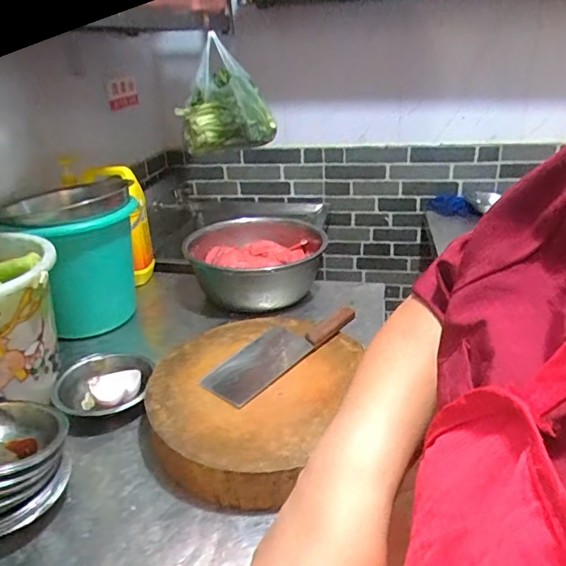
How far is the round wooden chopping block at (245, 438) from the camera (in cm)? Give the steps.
Endpoints: (146, 388), (347, 388)
Physical size ≈ 32.4 cm
Size in the image = 347 − 146 = 201 px
Focal length ≈ 500 px
Depth = focal length × physical size ÷ size in the image = 500 × 32.4 ÷ 201 = 80.6 cm
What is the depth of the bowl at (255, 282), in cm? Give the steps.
Endpoints: (182, 244), (327, 244)
Physical size ≈ 35.7 cm
Size in the image = 327 − 182 = 145 px
Depth = focal length × physical size ÷ size in the image = 500 × 35.7 ÷ 145 = 123.1 cm
